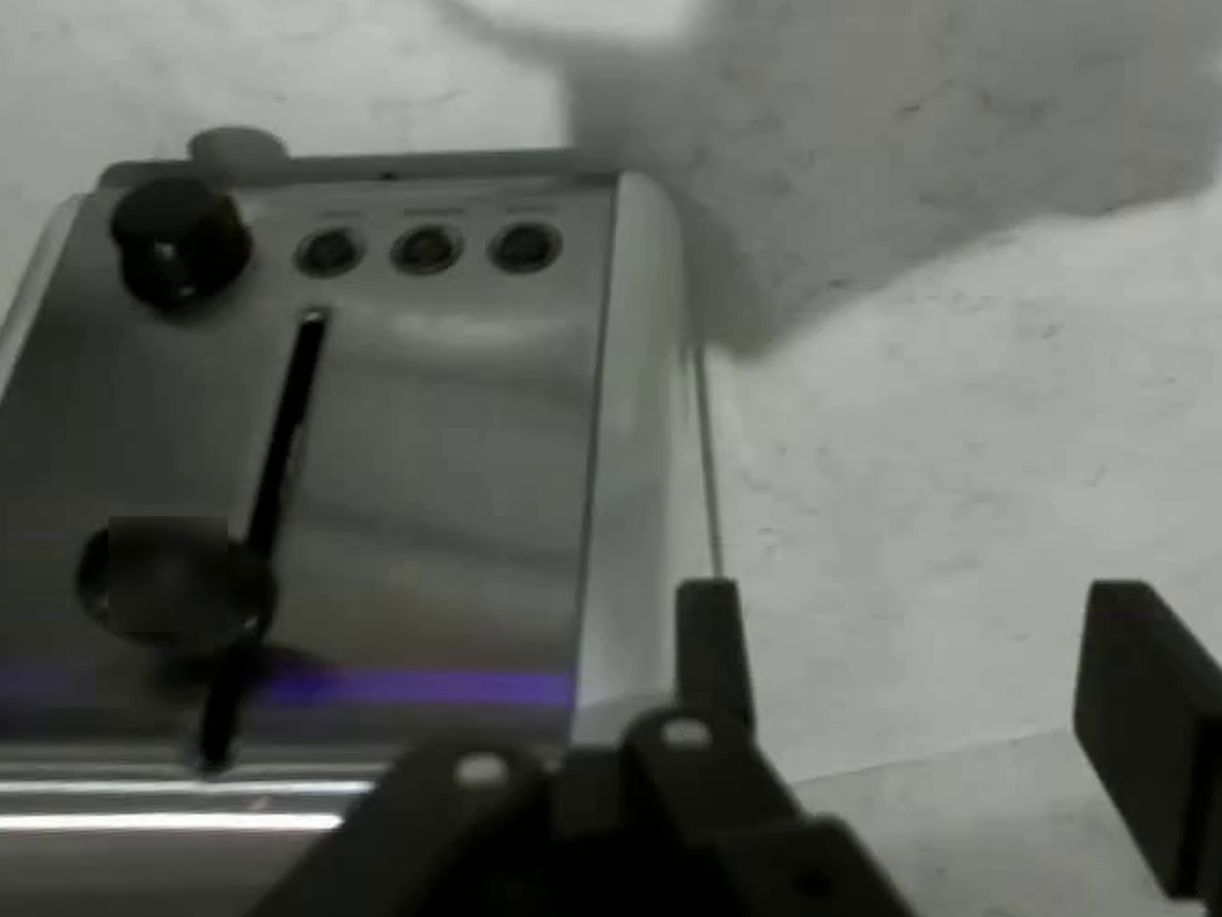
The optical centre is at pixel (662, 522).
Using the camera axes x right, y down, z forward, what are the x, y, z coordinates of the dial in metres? [-0.103, -0.059, 0.286]
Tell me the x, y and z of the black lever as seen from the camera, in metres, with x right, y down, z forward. [-0.080, 0.011, 0.220]
